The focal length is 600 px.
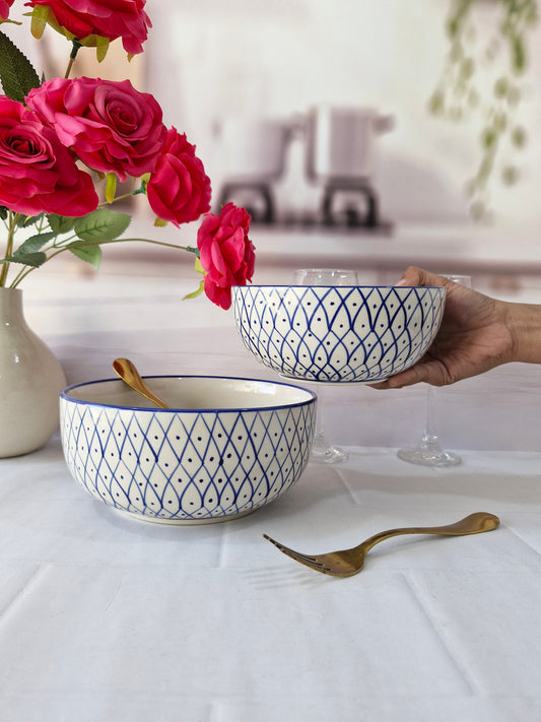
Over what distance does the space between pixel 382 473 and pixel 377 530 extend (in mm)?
225

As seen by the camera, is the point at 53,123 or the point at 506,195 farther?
the point at 506,195

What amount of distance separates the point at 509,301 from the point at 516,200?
0.52 ft

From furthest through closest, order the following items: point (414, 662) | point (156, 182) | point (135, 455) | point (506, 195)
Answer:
point (506, 195), point (156, 182), point (135, 455), point (414, 662)

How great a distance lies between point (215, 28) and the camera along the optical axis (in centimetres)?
94

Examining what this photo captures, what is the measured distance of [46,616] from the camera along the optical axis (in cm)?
40

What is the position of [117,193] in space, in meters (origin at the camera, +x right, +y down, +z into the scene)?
(-0.25, -0.27, 0.96)

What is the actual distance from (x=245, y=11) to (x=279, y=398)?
2.10ft

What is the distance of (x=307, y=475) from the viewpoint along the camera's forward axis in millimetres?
774

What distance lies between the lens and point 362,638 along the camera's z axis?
1.27 feet

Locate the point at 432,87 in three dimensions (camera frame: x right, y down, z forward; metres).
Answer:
(0.25, -0.42, 0.93)

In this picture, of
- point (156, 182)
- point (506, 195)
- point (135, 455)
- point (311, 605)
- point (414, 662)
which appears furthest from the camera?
point (506, 195)

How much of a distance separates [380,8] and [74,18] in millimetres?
509

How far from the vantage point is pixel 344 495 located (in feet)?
2.29

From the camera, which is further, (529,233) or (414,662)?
(529,233)

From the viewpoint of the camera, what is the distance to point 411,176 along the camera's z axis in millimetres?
941

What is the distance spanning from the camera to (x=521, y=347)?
83 cm

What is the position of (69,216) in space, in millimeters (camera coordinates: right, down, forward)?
(-233, -167, 693)

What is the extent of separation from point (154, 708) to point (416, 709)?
0.46ft

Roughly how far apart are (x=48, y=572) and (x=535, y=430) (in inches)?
30.4

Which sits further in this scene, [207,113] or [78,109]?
[207,113]

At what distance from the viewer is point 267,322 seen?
0.56 m

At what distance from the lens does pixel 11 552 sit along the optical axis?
515mm
